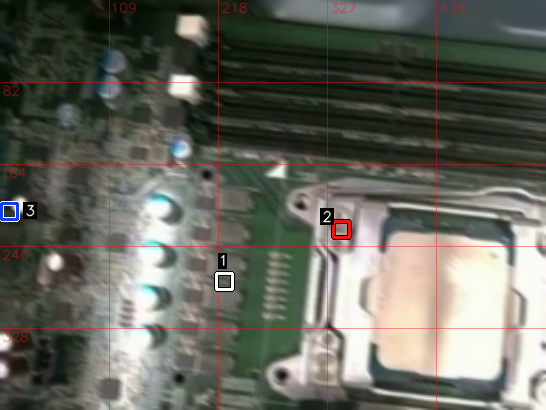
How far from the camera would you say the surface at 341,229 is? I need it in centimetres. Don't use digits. eighteen centimetres
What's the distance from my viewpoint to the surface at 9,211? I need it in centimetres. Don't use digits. eighteen centimetres
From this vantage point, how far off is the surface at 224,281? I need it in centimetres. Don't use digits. eighteen centimetres
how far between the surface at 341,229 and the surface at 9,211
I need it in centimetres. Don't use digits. eleven centimetres
